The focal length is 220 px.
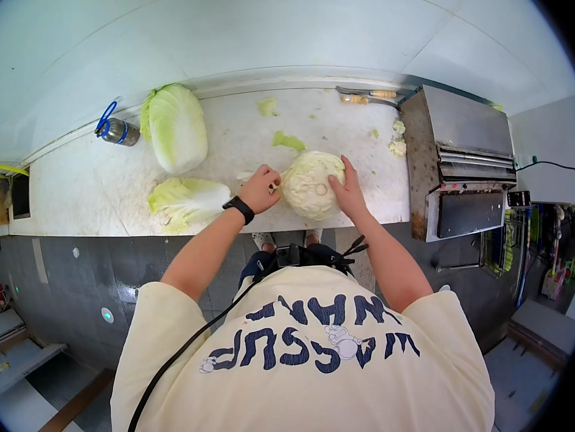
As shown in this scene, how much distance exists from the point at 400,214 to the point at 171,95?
2.474 feet

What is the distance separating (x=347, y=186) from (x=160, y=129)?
48.5 cm

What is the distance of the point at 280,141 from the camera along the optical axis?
0.601 metres

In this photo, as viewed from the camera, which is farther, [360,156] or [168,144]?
[360,156]

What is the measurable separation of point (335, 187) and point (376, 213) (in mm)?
214

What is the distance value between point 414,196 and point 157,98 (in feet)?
2.607

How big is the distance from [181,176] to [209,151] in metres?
0.116

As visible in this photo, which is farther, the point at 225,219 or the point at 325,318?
the point at 225,219

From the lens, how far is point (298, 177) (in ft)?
1.722

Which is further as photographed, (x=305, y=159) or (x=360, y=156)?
(x=360, y=156)

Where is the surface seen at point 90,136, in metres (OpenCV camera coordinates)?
(-0.781, -0.320, 0.580)

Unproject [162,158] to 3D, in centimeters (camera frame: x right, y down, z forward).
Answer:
(-31.4, -14.5, 48.3)

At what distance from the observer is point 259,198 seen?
0.507 meters

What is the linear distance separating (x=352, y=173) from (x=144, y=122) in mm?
569

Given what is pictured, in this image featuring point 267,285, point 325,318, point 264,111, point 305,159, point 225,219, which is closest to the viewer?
point 325,318

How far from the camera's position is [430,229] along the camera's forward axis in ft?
1.789

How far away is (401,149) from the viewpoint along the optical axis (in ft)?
1.988

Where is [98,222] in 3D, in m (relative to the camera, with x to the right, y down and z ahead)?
(-0.715, 0.033, 0.617)

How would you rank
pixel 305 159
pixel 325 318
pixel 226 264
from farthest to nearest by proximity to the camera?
pixel 226 264, pixel 305 159, pixel 325 318

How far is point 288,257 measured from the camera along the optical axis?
1.614 feet

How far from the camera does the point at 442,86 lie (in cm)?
51.6

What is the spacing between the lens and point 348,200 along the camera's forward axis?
491mm

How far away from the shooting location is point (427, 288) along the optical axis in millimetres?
320
